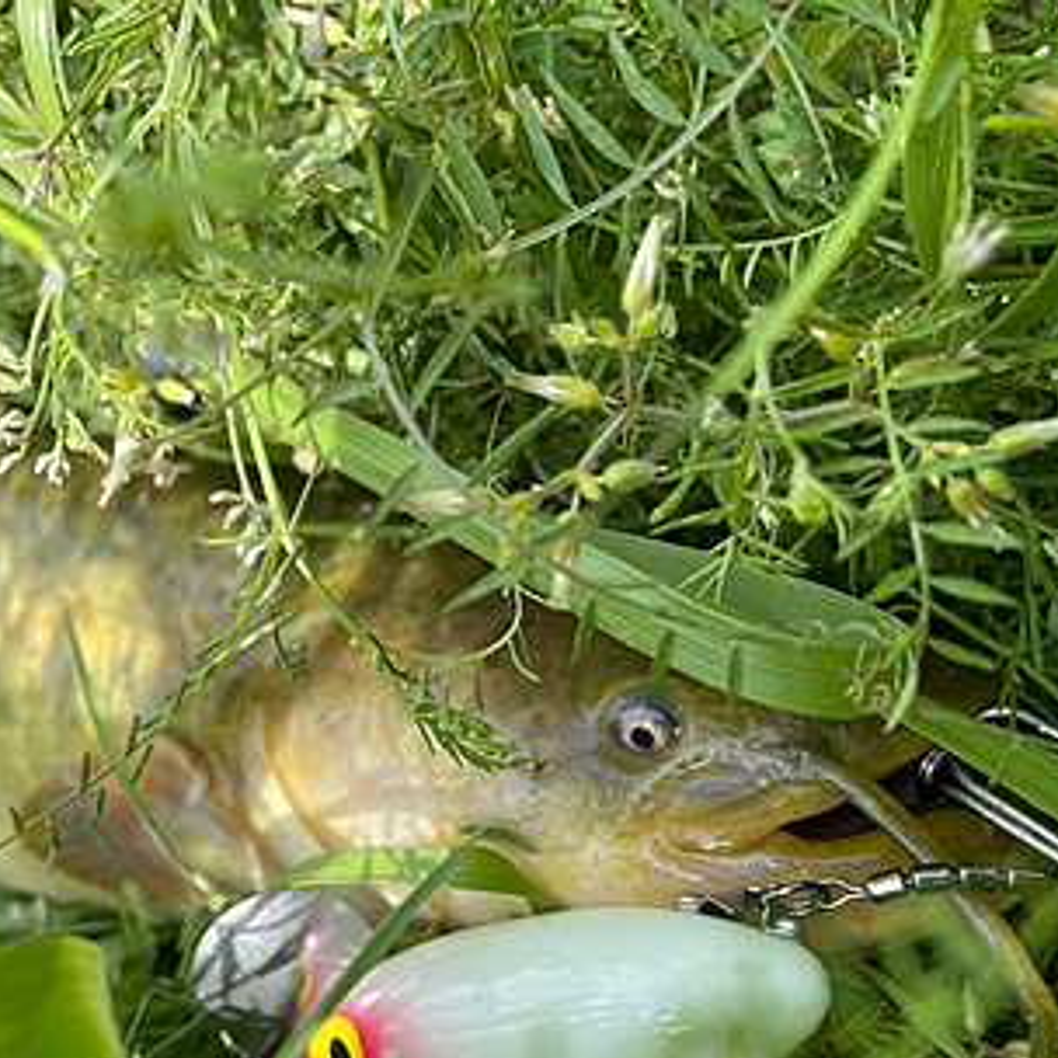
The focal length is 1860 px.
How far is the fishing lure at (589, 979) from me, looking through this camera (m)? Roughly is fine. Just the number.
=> 0.23
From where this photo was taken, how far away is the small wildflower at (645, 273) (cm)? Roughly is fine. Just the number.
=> 19
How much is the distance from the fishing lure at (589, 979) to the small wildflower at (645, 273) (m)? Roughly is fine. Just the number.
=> 0.09
